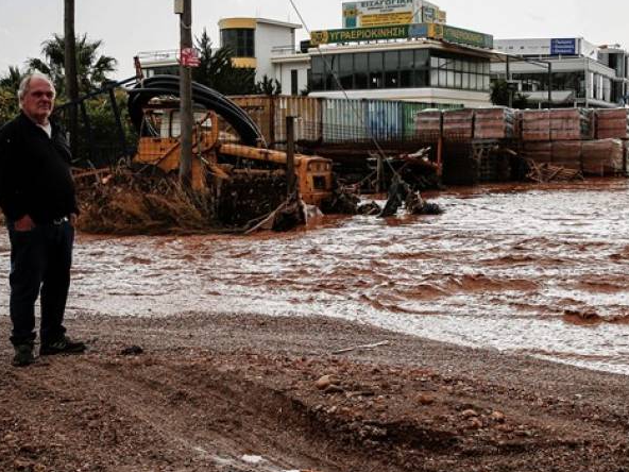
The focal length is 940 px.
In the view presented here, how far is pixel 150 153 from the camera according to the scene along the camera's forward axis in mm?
21046

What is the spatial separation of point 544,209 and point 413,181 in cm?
904

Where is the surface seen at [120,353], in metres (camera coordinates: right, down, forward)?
(-1.22, 0.74, 6.02)

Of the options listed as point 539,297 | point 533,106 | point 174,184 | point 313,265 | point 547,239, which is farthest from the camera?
point 533,106

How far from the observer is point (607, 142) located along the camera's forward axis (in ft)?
116

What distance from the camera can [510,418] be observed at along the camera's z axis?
4.40 metres

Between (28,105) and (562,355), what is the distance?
3891mm

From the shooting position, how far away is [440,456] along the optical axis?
4.10 m

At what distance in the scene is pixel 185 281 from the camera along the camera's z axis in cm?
1133

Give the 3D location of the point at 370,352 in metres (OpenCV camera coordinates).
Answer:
(0.38, 0.79, 6.34)

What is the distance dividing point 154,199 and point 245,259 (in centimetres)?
557

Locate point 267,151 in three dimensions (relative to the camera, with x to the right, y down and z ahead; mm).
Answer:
(-1041, -1880, 21384)

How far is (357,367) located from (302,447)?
1.18m

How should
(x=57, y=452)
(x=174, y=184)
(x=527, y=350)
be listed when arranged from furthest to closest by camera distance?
(x=174, y=184)
(x=527, y=350)
(x=57, y=452)

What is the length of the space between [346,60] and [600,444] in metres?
60.6

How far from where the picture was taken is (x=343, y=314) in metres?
8.62

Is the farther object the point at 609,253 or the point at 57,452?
the point at 609,253

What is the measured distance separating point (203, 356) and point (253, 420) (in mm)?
1238

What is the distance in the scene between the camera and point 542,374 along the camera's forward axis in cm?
550

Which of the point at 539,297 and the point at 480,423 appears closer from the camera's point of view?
the point at 480,423

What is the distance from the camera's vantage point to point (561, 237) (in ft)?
50.8

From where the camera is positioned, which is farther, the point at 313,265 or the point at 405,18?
the point at 405,18

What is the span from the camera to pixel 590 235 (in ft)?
51.5
